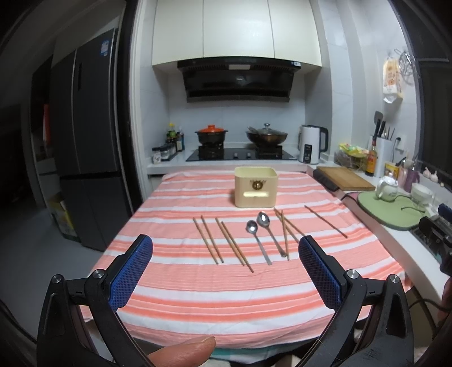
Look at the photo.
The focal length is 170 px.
<question>What is the direct line distance between the wooden chopstick at (209, 233) and the cream utensil box at (256, 184)?
[A] 16 cm
[B] 25 cm</question>
<answer>B</answer>
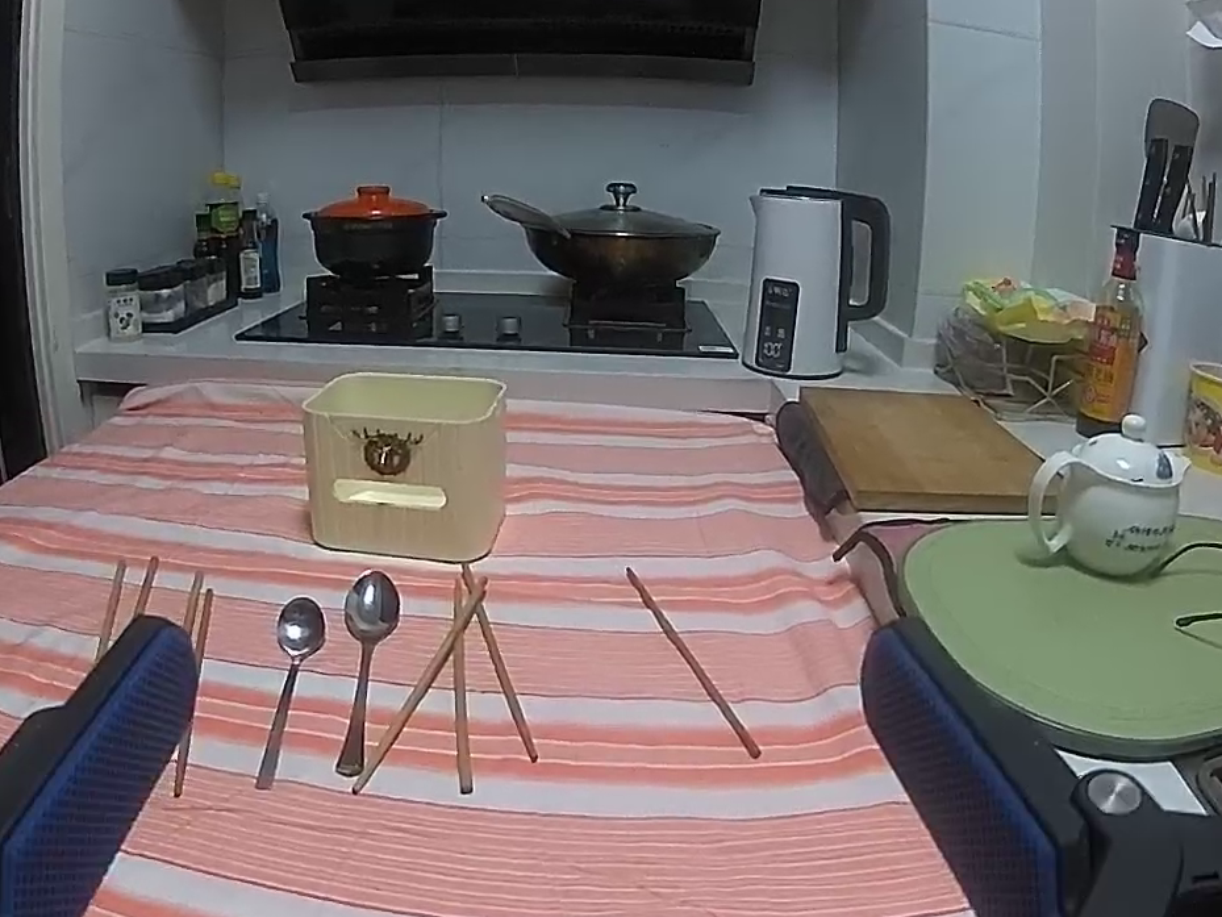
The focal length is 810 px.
<question>What is the direct line distance between the kettle at (799, 316) and the cream utensil box at (404, 453)?
[A] 15 cm
[B] 30 cm
[C] 59 cm</question>
<answer>C</answer>
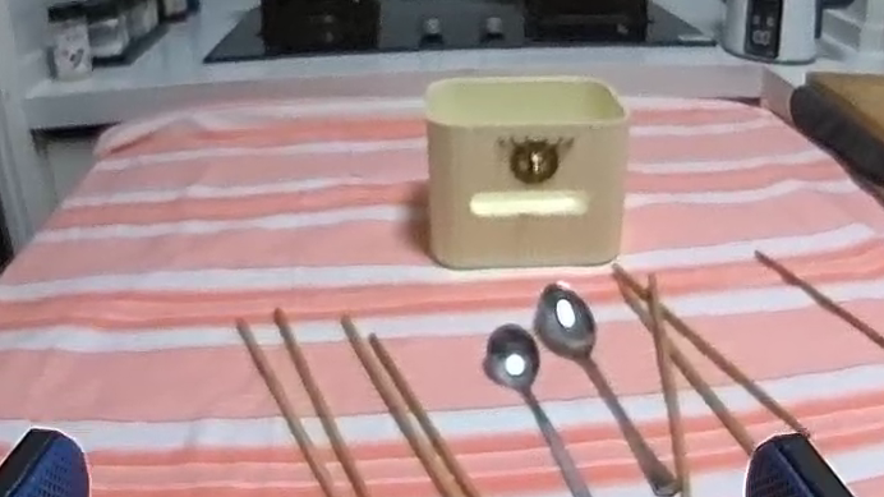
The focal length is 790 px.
<question>What is the direct line distance between the wooden chopstick at (777, 265) and the cream utensil box at (521, 156)?
[A] 24 cm
[B] 10 cm
[C] 7 cm
[D] 16 cm</question>
<answer>A</answer>
